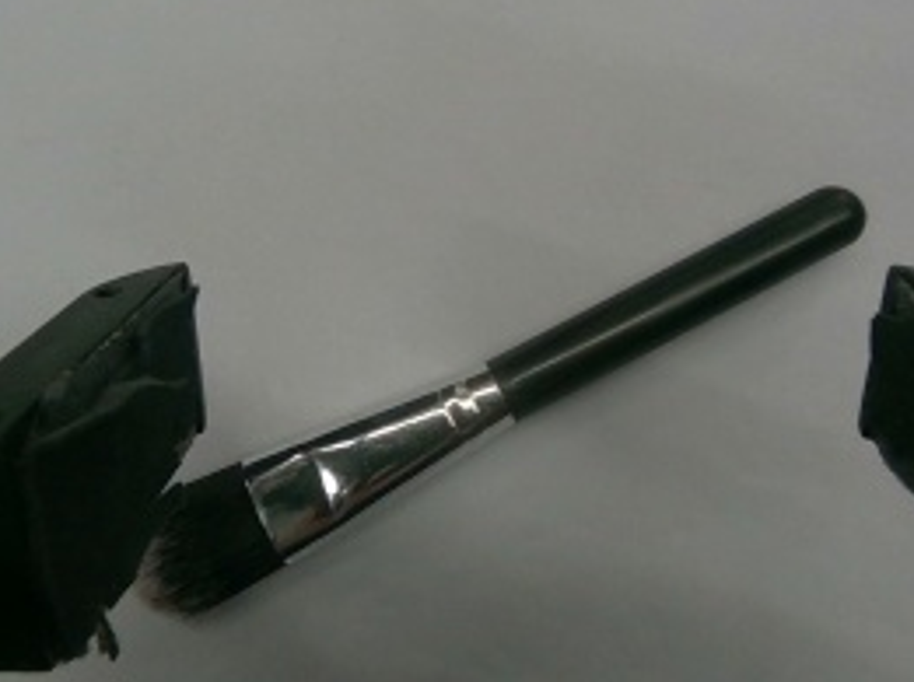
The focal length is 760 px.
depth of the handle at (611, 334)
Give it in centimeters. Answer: I'd estimate 13.4 centimeters.
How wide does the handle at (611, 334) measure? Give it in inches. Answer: I'd estimate 0.4 inches.
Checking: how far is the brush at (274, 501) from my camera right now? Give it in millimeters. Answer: 128 millimeters from the camera.
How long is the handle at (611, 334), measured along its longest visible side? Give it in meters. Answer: around 0.072 meters
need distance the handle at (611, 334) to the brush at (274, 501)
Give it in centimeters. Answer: It comes to 6.4 centimeters.
